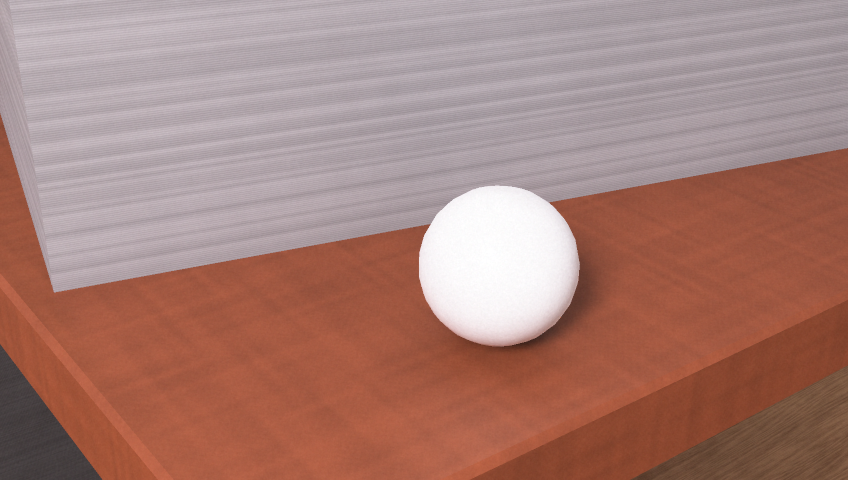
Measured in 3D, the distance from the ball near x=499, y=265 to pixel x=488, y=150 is 10 cm.
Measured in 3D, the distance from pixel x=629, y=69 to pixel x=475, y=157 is 6 cm.
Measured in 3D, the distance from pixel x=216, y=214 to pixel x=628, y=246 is 13 cm.
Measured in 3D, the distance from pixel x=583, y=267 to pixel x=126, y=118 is 14 cm.
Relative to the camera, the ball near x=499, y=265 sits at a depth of 28 cm.
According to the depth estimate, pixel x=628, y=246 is 36 cm from the camera.
